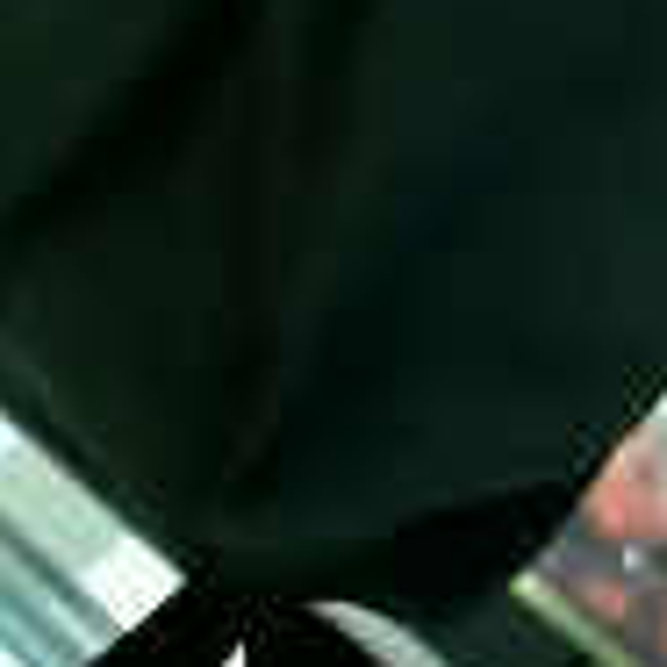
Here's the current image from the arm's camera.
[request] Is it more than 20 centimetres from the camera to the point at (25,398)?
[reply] Yep.
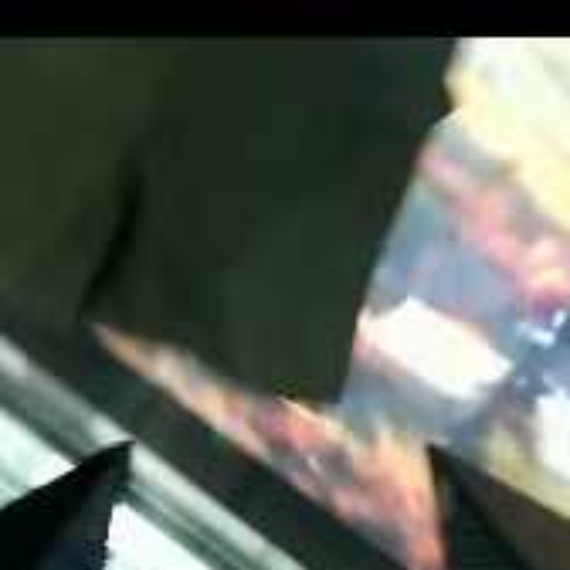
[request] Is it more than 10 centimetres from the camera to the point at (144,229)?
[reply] Yep.
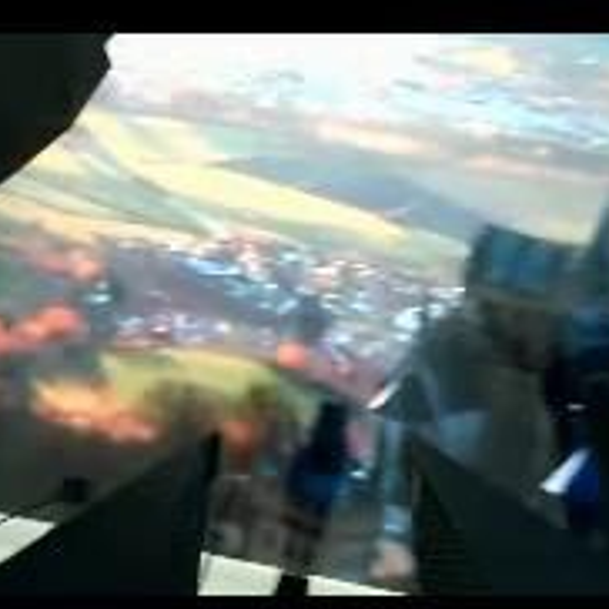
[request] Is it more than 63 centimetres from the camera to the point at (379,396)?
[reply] Nope.
